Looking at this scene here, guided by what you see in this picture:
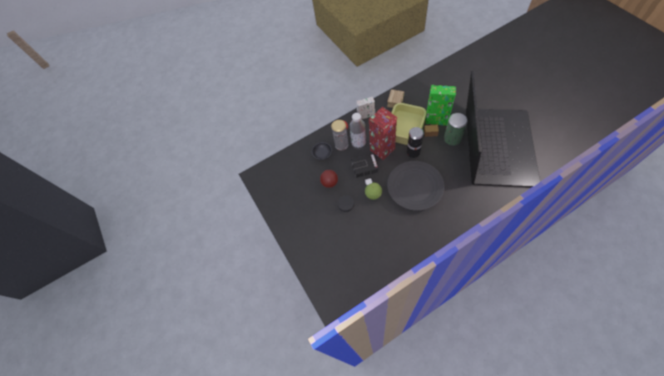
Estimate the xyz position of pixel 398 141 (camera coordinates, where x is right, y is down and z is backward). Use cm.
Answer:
(26.6, -18.5, -142.4)

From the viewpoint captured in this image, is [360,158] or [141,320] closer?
[360,158]

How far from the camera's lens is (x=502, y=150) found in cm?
134.5

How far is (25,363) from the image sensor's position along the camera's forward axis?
1926 millimetres

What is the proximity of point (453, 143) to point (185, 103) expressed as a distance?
205.9 cm

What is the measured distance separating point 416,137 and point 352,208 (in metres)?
0.342

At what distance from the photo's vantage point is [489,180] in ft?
4.247

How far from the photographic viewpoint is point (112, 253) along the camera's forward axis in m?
2.166

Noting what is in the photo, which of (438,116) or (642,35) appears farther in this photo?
(642,35)

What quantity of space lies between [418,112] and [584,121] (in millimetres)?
637

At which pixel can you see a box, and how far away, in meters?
[383, 133], 1.248 meters

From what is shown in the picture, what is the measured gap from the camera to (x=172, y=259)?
82.81 inches

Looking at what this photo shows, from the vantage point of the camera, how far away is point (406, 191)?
132.1 cm

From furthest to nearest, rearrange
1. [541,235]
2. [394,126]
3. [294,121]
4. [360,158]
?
[294,121] > [541,235] > [360,158] > [394,126]

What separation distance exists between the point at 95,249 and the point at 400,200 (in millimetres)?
1824

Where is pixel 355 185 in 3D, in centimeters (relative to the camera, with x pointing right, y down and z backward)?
(9.2, -0.9, -136.1)

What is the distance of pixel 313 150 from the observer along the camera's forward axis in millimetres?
1440

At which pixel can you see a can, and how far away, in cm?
[414,142], 129.4 cm

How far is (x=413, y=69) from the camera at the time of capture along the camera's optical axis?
2.568 metres

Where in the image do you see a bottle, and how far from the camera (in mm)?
(358, 132), 1337 mm
